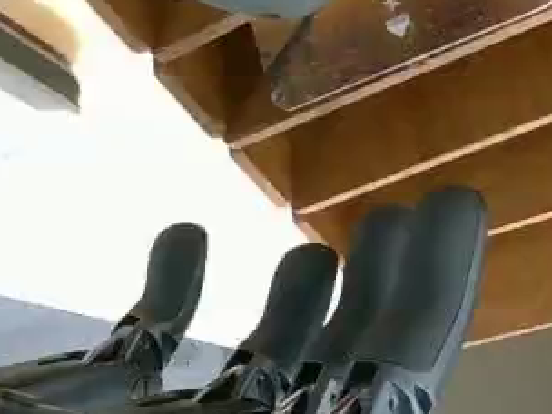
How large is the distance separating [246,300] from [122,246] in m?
0.161

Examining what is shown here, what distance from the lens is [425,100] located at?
7.05 inches

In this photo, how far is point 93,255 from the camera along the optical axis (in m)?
0.486

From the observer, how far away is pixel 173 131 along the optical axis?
0.354 metres

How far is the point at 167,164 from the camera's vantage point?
1.260ft

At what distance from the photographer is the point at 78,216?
0.428 meters

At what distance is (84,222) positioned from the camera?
436 millimetres

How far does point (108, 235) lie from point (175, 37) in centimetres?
31.5

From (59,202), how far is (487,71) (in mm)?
284

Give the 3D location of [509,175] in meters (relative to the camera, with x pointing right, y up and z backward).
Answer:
(0.056, 0.008, -0.186)

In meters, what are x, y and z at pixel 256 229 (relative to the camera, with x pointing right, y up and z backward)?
(-0.011, -0.014, -0.484)

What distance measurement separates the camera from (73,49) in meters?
0.292

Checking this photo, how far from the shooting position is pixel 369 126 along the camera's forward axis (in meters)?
0.186

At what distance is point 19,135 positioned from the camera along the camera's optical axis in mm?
313

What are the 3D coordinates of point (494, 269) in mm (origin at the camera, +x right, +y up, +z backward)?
(60, -17, -210)
